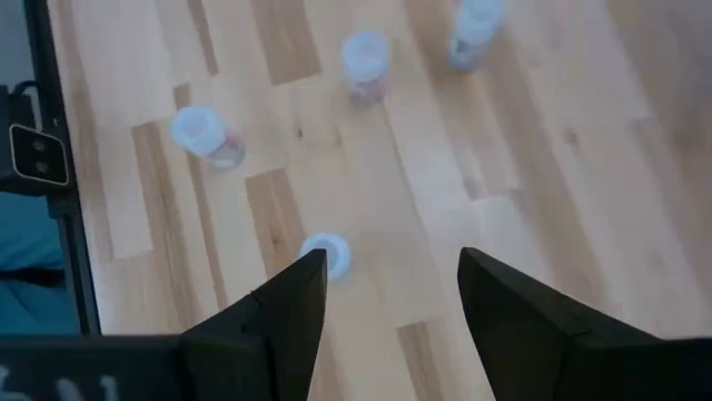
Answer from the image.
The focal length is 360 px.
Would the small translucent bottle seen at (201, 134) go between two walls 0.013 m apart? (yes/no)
no
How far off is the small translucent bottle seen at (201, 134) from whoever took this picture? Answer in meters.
0.256 m
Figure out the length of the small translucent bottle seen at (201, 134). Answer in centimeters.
6.4 cm
